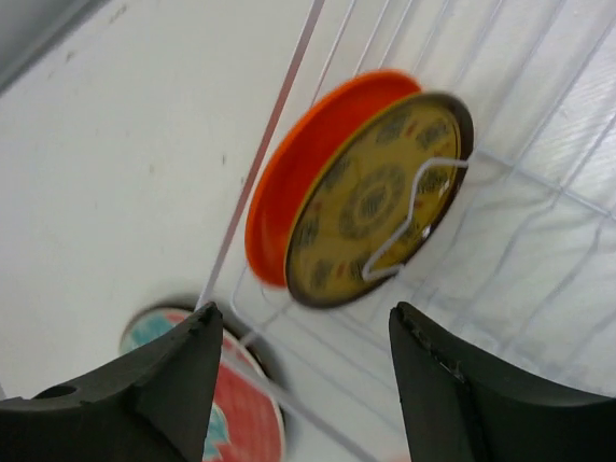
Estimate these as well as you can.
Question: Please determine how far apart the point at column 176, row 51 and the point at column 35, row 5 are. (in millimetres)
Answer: 176

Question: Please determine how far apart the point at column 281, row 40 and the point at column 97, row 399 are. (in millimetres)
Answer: 327

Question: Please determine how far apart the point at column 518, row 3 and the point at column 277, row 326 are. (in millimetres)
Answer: 314

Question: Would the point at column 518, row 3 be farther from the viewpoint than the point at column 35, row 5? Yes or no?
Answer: no

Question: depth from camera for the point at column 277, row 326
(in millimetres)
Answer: 399

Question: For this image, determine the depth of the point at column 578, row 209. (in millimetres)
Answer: 276

